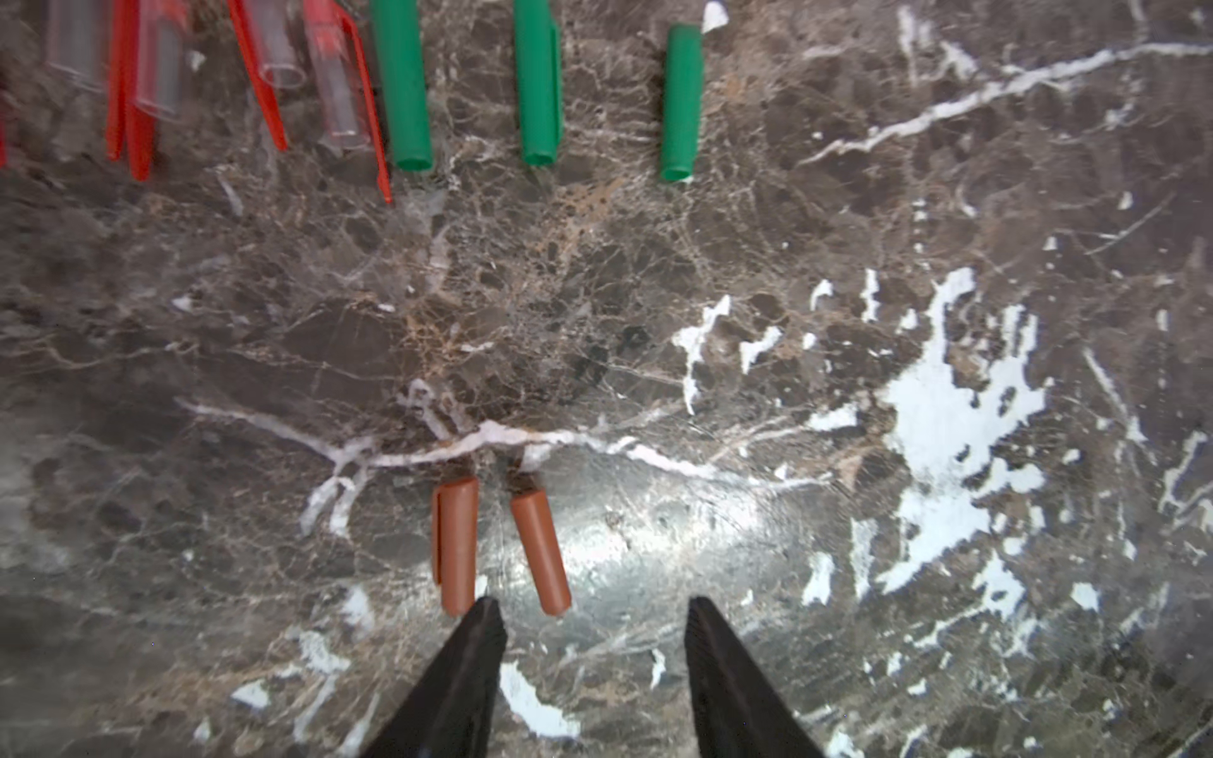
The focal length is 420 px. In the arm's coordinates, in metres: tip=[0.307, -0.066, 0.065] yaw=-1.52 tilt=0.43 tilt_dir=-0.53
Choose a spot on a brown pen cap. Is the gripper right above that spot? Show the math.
Brown pen cap: at (532, 514)
Spot straight below the gripper: (551, 525)
Offset right in the picture ≈ -0.006 m
Offset up in the picture ≈ 0.004 m
Picture right, in the arm's axes = (cos(yaw), sin(yaw)) = (cos(-1.52), sin(-1.52)) = (0.051, -0.999)
Picture up, in the arm's axes = (-sin(yaw), cos(yaw)) = (0.999, 0.051)
Move = offset right · picture right + offset up · picture up = -0.006 · (0.051, -0.999) + 0.004 · (0.999, 0.051) = (0.004, 0.006) m
New position = tip + move = (0.307, -0.066) + (0.004, 0.006) = (0.311, -0.060) m
Length of the move = √(0.004² + 0.006²) = 0.007 m
Lined up (within 0.02 m)? 0.007 < 0.02, so yes
